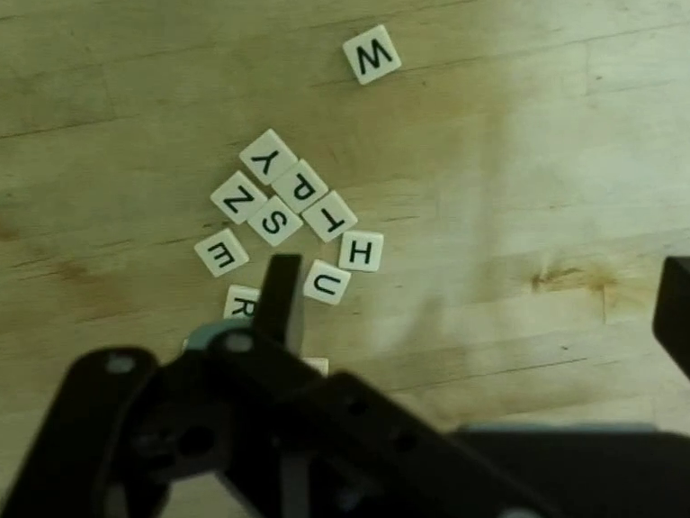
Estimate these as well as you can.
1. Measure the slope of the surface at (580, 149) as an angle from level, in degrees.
0
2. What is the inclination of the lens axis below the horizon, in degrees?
63
